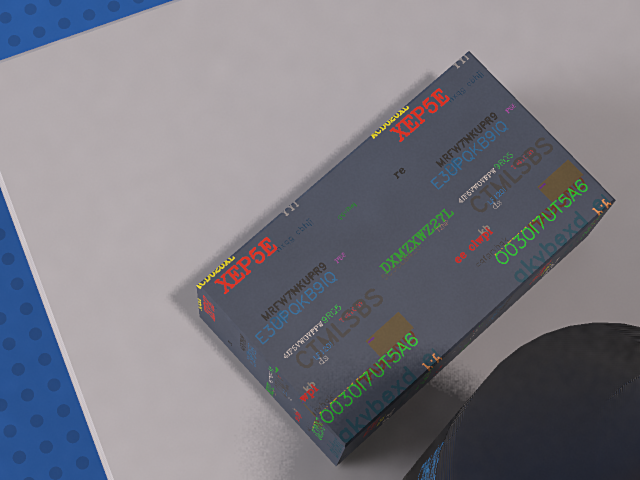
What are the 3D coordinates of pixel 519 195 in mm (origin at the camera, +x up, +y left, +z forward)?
(15, -67, 546)

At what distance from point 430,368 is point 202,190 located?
11.7 centimetres

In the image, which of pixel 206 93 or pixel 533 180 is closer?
pixel 533 180

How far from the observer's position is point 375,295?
535 millimetres

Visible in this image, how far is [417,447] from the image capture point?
572 millimetres

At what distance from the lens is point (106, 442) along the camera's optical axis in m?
0.57

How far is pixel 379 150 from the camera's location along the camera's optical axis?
548 mm

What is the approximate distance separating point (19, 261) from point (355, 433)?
823mm

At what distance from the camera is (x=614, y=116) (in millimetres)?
608

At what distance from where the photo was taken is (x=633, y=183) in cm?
60.2

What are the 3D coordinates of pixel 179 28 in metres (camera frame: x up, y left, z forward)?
(0.079, 0.053, 0.608)

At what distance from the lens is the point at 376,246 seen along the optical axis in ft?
1.77

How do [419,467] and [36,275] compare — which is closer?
[419,467]

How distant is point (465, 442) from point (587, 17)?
0.917 feet

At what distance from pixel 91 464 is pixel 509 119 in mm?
782

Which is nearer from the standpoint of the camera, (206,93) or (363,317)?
(363,317)

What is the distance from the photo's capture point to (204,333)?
22.78 inches

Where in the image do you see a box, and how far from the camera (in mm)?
(401, 256), 539 mm
